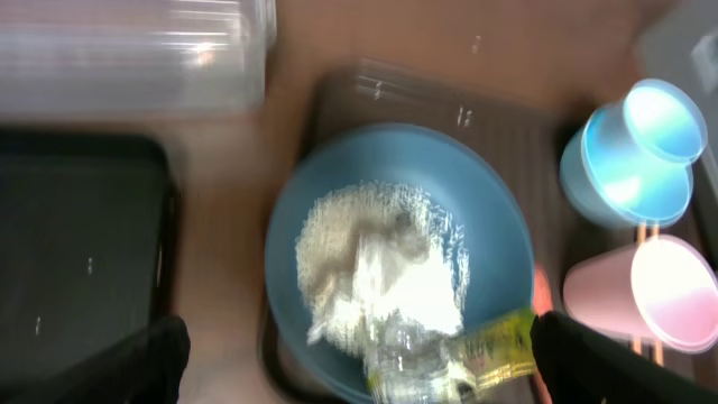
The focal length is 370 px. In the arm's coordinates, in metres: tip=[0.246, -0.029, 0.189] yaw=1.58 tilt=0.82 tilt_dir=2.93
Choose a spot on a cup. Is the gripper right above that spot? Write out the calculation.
Cup: pixel (642, 290)
Going straight down, the gripper lands at: (303, 330)
Gap right in the image ~ 0.237 m
Gap up in the image ~ 0.030 m
Image right, in the arm's axes = (cos(yaw), sin(yaw)) = (cos(1.58), sin(1.58)) = (-0.009, 1.000)
Image up, in the arm's axes = (-sin(yaw), cos(yaw)) = (-1.000, -0.009)
Move = gap right * image right + gap up * image up = 0.237 * (-0.009, 1.000) + 0.030 * (-1.000, -0.009) = (-0.032, 0.237) m
Goal = tip + move = (0.246, -0.029) + (-0.032, 0.237) = (0.214, 0.208) m
Length of the move = sqrt((-0.032)**2 + 0.237**2) = 0.239 m
Lined up (within 0.02 m)? 0.239 >= 0.02, so no
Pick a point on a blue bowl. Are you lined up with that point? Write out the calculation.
Blue bowl: pixel (393, 152)
Going straight down, the gripper lands at: (303, 330)
Gap right in the image ~ 0.072 m
Gap up in the image ~ 0.153 m
Image right, in the arm's axes = (cos(yaw), sin(yaw)) = (cos(1.58), sin(1.58)) = (-0.009, 1.000)
Image up, in the arm's axes = (-sin(yaw), cos(yaw)) = (-1.000, -0.009)
Move = gap right * image right + gap up * image up = 0.072 * (-0.009, 1.000) + 0.153 * (-1.000, -0.009) = (-0.154, 0.071) m
Goal = tip + move = (0.246, -0.029) + (-0.154, 0.071) = (0.092, 0.042) m
Length of the move = sqrt((-0.154)**2 + 0.071**2) = 0.170 m
Lined up (within 0.02 m)? 0.170 >= 0.02, so no
